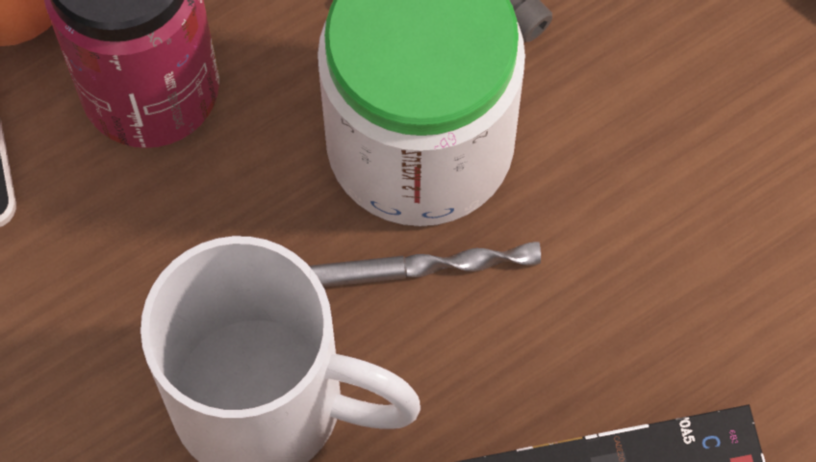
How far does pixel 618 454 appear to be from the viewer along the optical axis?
82.1 centimetres

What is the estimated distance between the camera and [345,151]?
850 mm

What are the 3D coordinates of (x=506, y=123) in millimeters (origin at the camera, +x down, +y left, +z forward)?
(-44, -40, 834)

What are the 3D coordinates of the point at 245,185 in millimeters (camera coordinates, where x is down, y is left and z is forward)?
(-20, 72, 905)

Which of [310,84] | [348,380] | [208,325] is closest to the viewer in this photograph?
[348,380]

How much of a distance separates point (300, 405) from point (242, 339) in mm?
100

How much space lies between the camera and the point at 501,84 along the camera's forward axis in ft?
2.631

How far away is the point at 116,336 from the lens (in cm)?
88.1

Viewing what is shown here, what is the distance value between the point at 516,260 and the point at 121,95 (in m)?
0.184

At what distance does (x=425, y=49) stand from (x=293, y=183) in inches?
4.97

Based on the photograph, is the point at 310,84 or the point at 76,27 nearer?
the point at 76,27

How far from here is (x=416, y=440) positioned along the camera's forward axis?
34.03 inches

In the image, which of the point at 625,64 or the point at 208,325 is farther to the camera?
the point at 625,64

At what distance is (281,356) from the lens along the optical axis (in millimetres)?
873

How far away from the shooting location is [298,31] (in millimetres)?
932

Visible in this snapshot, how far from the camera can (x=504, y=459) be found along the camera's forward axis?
82.1cm

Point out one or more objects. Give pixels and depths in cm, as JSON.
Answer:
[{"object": "jar", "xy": [420, 103], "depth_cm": 79.7}, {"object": "mug", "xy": [255, 352], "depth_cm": 87.4}]

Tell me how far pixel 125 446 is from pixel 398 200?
0.156m
